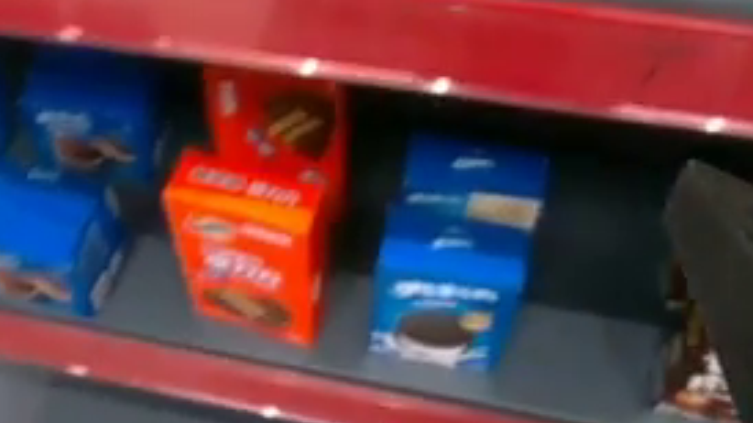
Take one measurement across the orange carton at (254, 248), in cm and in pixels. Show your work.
Actual size ≈ 10.9 cm
Endpoints: (171, 227), (323, 267)
Size in the image = √((323 − 171)² + (267 − 227)²) = 157 px
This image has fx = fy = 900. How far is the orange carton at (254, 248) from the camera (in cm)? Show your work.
Depth = focal length × actual size / size in the image = 900 × 10.9 / 157 = 62.5 cm
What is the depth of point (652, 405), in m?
0.675
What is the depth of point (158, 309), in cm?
75.0
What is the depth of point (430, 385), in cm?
69.8
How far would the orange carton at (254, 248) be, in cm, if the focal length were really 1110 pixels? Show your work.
Depth = focal length × actual size / size in the image = 1110 × 10.9 / 157 = 77.1 cm
